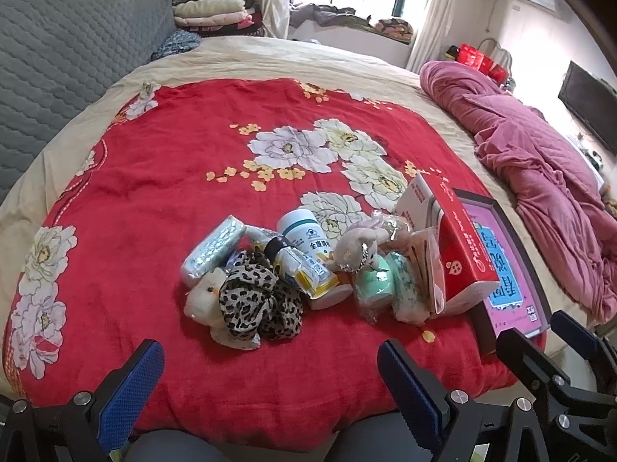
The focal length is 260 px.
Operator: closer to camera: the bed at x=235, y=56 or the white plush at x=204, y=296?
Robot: white plush
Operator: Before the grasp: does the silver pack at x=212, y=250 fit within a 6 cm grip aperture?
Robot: yes
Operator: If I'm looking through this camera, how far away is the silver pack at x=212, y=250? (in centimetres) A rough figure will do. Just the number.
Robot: 24
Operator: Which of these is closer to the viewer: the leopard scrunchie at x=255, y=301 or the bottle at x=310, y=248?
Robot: leopard scrunchie
